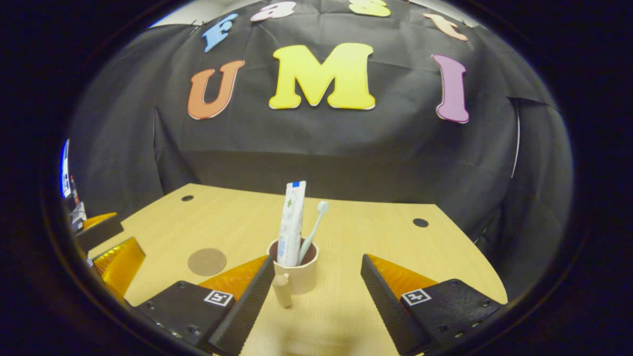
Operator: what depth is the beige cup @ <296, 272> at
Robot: The beige cup @ <296, 272> sits about 19.5 centimetres away.
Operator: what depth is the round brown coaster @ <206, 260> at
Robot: The round brown coaster @ <206, 260> sits about 27.4 centimetres away.
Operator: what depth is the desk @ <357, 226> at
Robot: The desk @ <357, 226> sits about 44.0 centimetres away.
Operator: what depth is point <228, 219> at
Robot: Point <228, 219> sits about 44.2 centimetres away.
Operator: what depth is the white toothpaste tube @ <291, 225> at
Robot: The white toothpaste tube @ <291, 225> sits about 23.5 centimetres away.
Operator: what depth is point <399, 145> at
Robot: Point <399, 145> sits about 48.8 centimetres away.
